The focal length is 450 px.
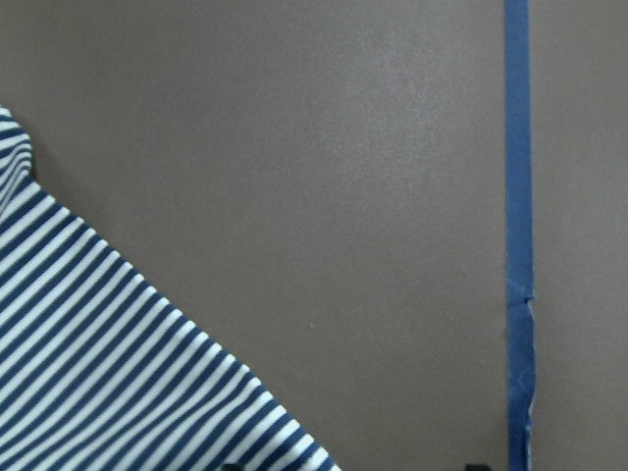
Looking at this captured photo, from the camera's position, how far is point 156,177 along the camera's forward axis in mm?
168

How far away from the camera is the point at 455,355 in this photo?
160 mm

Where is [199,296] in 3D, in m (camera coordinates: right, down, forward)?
(-0.041, 0.022, 0.161)

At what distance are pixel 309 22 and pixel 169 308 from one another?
0.405 ft

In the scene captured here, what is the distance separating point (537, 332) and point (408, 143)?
8.3 cm

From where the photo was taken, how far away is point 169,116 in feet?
0.567

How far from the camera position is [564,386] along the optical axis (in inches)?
6.28

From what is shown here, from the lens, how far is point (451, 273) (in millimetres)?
165

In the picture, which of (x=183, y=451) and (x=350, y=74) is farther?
(x=350, y=74)

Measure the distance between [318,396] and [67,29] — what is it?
170 mm

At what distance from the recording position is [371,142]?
17.3cm

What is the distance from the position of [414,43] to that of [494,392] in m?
0.136

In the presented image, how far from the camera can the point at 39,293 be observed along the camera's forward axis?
157mm

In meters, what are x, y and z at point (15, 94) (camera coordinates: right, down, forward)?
(-0.114, -0.053, 0.172)

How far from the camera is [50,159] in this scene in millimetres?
168

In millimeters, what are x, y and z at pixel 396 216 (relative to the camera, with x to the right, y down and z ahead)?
(30, -7, 169)

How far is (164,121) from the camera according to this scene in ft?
0.565

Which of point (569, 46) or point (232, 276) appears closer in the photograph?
point (232, 276)

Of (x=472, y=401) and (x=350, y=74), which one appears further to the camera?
(x=350, y=74)

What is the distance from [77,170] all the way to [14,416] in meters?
0.087

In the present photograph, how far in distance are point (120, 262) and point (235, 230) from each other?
0.042 metres
